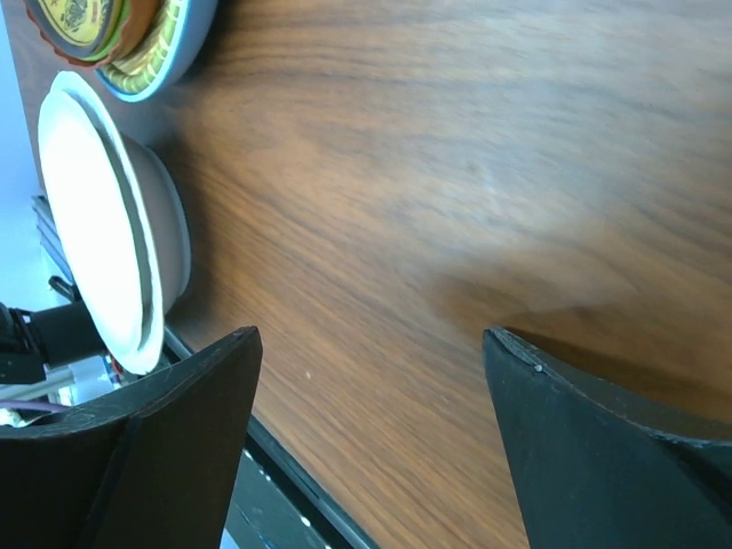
**Question:** Could you check which is nearer to the camera, the white plate @ (104, 217) or pixel (634, 503)?
**Answer:** pixel (634, 503)

**Question:** Which object, pixel (36, 429) or pixel (261, 227), has more distance to the camera?
**Answer:** pixel (261, 227)

**Question:** What is the distance between the camera and pixel (413, 320)? No need to be exact.
**Answer:** 175 millimetres

**Question:** Give me the depth of pixel (116, 431). No need to be exact.
**Answer:** 68 millimetres

**Question:** What's the range from the camera to pixel (111, 443)? No need to be exact.
**Answer:** 66 millimetres

